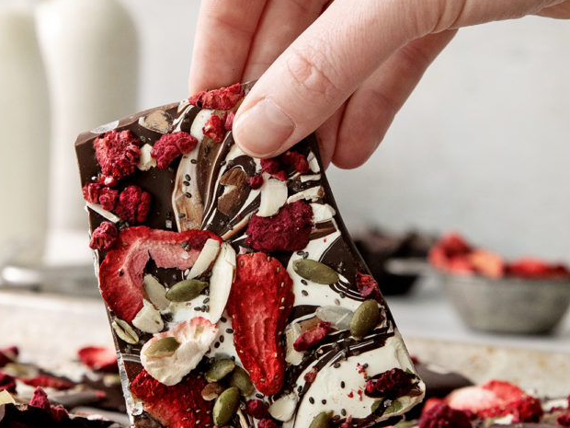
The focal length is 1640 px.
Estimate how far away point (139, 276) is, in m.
0.529
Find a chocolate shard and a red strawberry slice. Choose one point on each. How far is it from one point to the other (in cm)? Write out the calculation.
Chocolate shard: pixel (233, 302), depth ≈ 52.8 cm
Red strawberry slice: pixel (260, 318), depth ≈ 52.6 cm
Difference in the image plane ≈ 1.0 cm
Depth difference = 52.8 − 52.6 = 0.2 cm
Straight-line distance = √(difference in the image plane² + depth difference²) = √(1.0² + 0.2²) = 1.0 cm
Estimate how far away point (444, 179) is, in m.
1.210
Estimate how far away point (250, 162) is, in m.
0.535
